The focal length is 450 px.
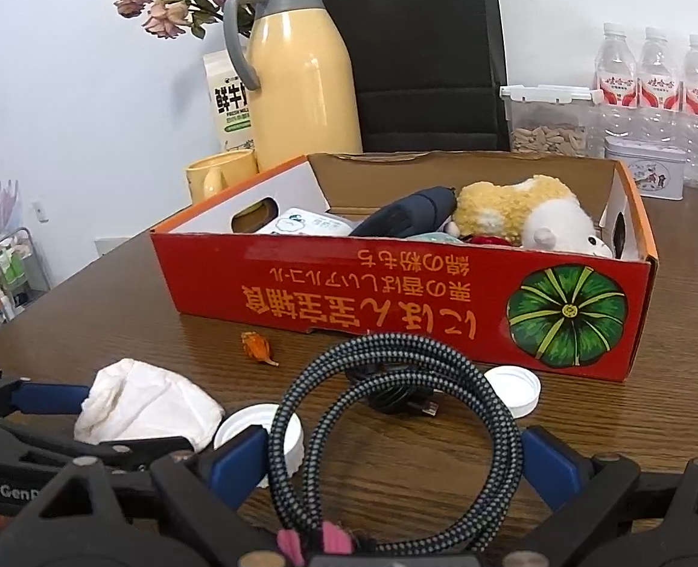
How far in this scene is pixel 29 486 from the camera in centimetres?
11.1

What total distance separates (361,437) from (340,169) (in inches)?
13.31

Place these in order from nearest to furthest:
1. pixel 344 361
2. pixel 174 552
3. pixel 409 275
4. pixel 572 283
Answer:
pixel 174 552 → pixel 344 361 → pixel 572 283 → pixel 409 275

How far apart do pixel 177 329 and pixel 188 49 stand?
2.514ft

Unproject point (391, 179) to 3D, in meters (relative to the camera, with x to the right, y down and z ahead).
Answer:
(0.043, -0.108, 0.455)

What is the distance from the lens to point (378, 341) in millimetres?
151

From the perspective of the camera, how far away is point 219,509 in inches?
2.69

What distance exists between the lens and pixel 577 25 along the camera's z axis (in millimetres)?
510

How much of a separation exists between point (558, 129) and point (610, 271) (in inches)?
15.13

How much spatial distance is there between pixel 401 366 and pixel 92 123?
1285 mm

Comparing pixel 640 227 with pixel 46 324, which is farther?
pixel 46 324

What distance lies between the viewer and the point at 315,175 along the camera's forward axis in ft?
1.62

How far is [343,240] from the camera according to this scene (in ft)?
0.77

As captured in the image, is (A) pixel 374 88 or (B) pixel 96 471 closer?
(B) pixel 96 471

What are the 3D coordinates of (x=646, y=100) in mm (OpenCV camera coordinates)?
(390, -261, 473)

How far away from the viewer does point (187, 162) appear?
967 mm

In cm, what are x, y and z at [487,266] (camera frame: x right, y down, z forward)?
(6.5, -0.8, 20.4)

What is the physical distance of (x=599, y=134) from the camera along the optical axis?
0.51 meters

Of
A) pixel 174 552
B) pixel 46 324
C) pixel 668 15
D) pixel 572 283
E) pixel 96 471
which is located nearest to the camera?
pixel 174 552

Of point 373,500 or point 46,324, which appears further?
point 46,324

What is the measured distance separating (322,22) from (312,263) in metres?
0.39

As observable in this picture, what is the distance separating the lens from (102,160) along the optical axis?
3.651ft

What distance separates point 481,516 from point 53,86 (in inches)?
61.11
